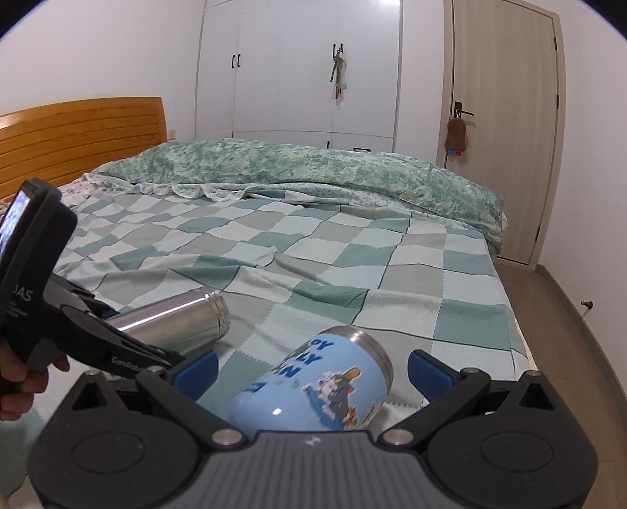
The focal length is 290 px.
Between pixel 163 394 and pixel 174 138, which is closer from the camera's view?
pixel 163 394

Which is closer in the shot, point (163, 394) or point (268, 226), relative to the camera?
point (163, 394)

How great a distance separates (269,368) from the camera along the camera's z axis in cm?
28.5

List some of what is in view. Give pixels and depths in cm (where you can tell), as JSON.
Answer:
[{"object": "light blue cartoon cup", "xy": [314, 386], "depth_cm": 17.3}, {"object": "floor", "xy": [539, 307], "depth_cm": 137.4}, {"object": "wooden headboard", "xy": [78, 133]}, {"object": "fluffy green duvet", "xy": [274, 166], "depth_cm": 93.5}]

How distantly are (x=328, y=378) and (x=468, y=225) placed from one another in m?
0.77

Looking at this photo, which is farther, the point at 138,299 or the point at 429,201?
the point at 429,201

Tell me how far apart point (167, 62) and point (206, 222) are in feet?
6.99

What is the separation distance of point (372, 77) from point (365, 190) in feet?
4.64

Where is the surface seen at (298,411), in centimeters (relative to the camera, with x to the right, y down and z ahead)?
(-1.0, 7.4, 15.8)

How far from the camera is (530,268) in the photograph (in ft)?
5.83

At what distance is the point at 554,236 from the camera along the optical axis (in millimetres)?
1527

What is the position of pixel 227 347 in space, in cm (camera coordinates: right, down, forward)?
(-9.8, 7.2, 30.9)

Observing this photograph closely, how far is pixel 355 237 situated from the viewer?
639 mm

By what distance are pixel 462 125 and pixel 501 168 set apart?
1.298ft

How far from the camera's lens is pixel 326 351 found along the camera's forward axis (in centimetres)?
20.1

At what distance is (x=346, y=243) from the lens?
24.04 inches

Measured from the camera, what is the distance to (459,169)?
1705mm

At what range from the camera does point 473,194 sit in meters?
0.81
